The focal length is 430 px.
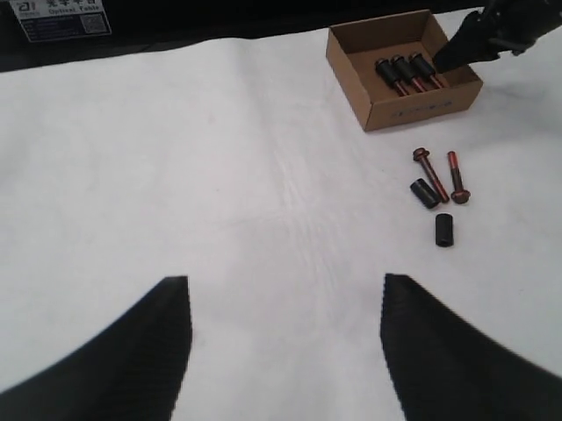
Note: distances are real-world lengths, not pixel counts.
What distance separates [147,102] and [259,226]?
9.11 inches

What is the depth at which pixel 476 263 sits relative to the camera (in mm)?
457

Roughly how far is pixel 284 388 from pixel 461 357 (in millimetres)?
346

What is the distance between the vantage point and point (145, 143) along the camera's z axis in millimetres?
527

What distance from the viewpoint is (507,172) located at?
1.700ft

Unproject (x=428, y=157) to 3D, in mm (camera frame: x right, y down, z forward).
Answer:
(179, -41, 527)

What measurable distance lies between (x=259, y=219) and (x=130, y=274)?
143 millimetres

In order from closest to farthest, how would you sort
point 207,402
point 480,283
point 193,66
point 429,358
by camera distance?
point 429,358 < point 207,402 < point 480,283 < point 193,66

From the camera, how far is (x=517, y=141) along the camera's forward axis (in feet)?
1.779

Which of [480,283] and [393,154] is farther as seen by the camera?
[393,154]

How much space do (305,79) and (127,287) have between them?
1.137ft

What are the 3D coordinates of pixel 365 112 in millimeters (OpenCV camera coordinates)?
(101, -95, 522)

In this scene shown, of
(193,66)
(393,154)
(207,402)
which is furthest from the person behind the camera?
(193,66)

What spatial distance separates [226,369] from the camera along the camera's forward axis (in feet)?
1.298

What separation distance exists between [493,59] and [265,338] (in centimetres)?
37.1

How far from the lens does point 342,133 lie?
542 millimetres

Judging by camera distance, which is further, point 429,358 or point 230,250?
point 230,250

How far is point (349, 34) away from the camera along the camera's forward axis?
0.585 metres

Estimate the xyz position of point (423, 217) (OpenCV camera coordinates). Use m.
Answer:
(0.158, 0.028, 0.484)

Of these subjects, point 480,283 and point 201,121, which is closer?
point 480,283

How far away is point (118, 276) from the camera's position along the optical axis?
1.440ft

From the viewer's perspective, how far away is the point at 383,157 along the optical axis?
20.66 inches

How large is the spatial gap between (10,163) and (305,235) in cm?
35.1
